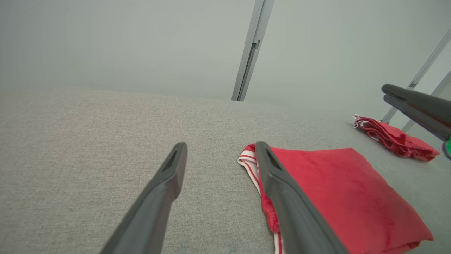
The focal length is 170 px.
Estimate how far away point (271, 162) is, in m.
0.085
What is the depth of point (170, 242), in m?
0.160
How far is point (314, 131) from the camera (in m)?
0.398
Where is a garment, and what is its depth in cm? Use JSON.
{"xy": [406, 145], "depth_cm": 36.9}
